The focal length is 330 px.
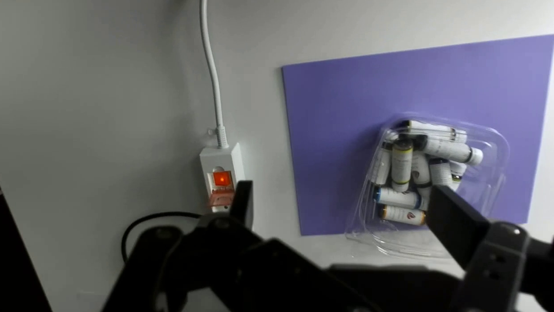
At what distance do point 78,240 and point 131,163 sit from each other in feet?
0.609

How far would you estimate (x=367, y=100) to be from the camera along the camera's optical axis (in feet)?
1.409

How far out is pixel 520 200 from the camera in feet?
1.512

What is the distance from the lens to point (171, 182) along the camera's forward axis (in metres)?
0.501

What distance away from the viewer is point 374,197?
456 mm

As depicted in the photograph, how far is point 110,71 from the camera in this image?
44.7 cm

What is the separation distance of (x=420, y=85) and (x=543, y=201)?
25.2 centimetres

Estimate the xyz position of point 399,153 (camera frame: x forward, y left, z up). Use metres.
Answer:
(0.404, -0.153, 0.002)

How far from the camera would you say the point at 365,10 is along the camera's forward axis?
0.393m

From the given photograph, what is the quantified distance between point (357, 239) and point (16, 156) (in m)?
0.539

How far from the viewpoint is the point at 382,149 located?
0.427 meters

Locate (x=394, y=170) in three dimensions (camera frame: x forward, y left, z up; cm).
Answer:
(42.7, -15.4, -1.8)

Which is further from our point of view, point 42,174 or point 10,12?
point 42,174

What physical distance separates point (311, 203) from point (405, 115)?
0.183m

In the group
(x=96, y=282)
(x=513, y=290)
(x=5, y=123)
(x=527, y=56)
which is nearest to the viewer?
(x=513, y=290)

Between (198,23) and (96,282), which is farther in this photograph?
(96,282)

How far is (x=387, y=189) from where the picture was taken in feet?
1.471

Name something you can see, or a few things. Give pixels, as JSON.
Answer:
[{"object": "clear red flip cover", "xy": [221, 199]}]
